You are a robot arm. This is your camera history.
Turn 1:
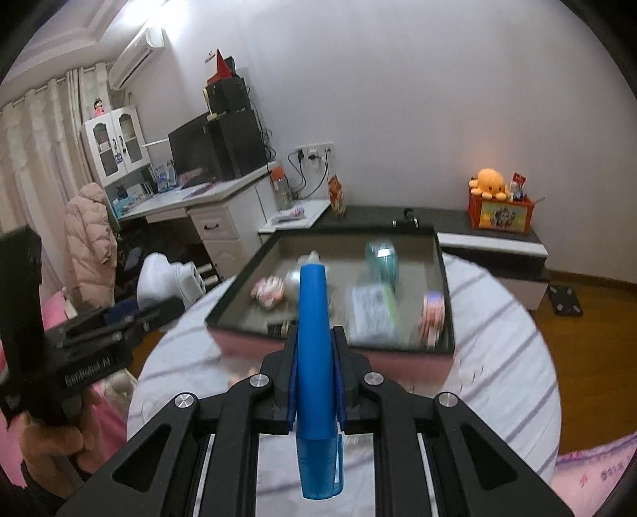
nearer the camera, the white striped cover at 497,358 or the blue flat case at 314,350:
The blue flat case.
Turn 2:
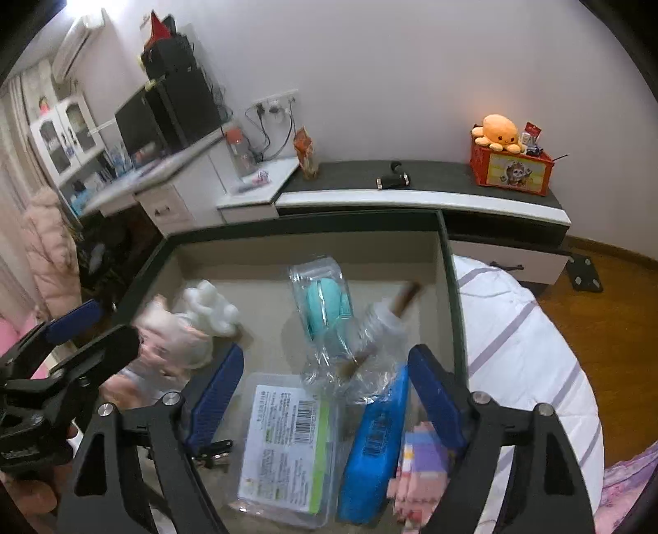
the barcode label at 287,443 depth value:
114 mm.
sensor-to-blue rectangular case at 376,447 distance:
111 mm.
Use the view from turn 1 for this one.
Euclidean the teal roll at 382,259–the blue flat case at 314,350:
251 mm.
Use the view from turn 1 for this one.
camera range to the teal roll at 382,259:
323 mm.
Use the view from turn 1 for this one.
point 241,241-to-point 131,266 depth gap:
280 mm.
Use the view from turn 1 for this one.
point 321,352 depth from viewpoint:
94 mm.
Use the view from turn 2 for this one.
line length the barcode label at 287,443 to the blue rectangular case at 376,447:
47 mm.
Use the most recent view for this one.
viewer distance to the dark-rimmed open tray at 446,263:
156 mm.
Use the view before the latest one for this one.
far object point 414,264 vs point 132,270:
Point 132,270.
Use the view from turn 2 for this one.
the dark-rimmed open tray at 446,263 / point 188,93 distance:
1253 mm.
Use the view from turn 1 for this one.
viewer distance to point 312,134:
1240 mm.
